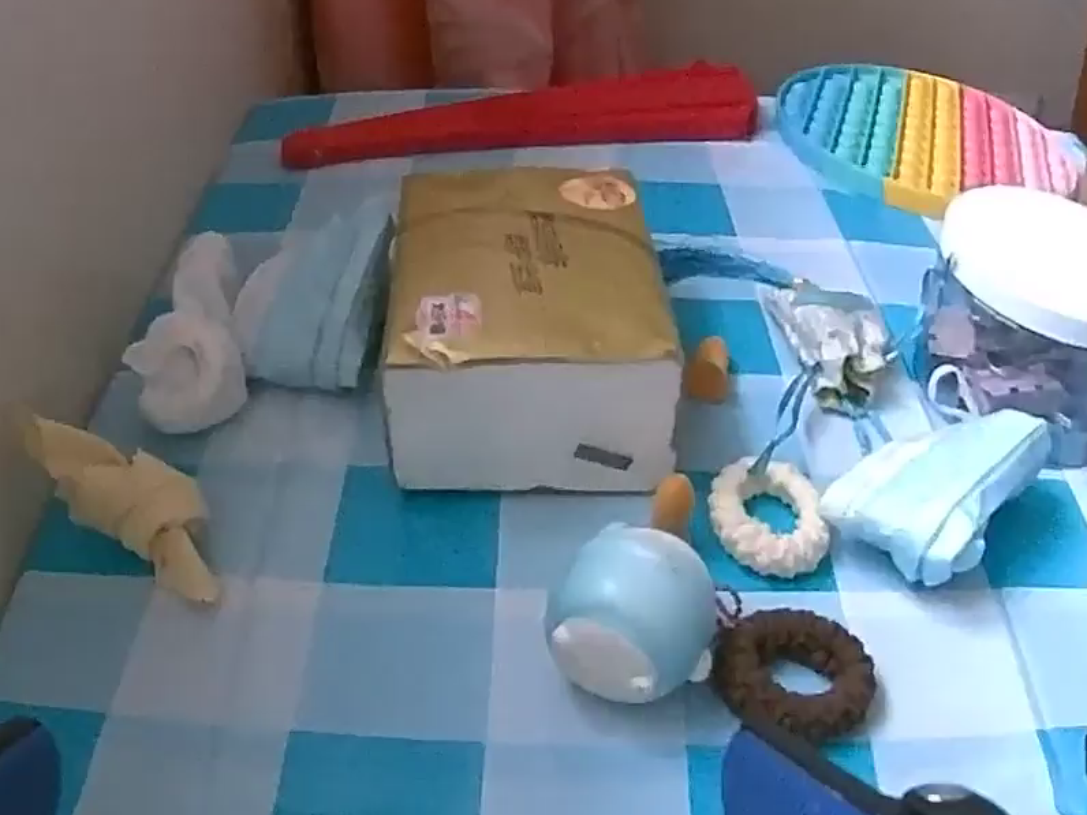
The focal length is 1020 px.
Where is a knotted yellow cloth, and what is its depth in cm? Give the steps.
Position in the image: (134, 498)
Edge pixels: (103, 533), (158, 458)
Size in the image = √((158 - 103)² + (533 - 458)²) = 93 px
Real size ≈ 3.2 cm
Distance from the camera = focal length × real size / size in the image = 1020 × 3.2 / 93 = 35.1 cm
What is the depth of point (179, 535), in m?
0.33
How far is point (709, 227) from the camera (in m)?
0.48
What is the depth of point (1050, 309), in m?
0.30
